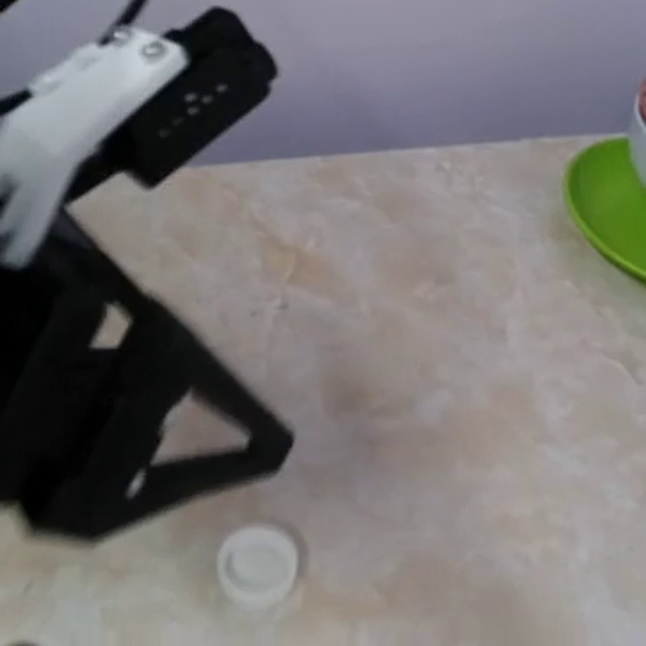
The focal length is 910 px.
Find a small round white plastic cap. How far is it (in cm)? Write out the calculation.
Position in the image: (258, 561)
Endpoints: (218, 567), (298, 567)
Apparent span = 298 − 218 = 80 px
Physical span ≈ 3.1 cm
Depth = focal length × physical span ÷ apparent span = 910 × 3.1 ÷ 80 = 35.3 cm
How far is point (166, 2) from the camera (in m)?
0.50
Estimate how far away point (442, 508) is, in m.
0.37
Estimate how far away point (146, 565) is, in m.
0.33
